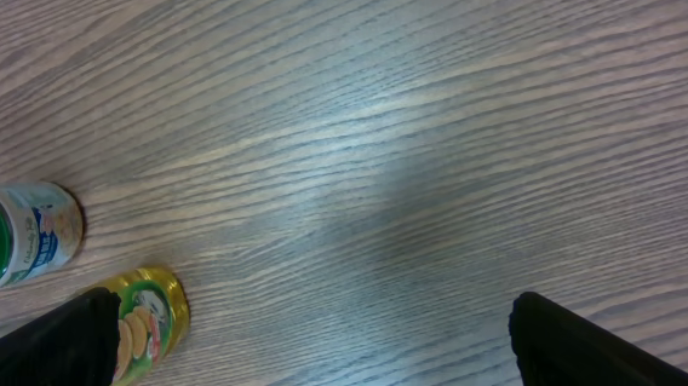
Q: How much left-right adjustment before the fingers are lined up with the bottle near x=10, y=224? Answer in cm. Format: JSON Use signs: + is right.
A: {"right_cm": -18.5}
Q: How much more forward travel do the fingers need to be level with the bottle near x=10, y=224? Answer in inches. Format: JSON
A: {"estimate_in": 4.8}
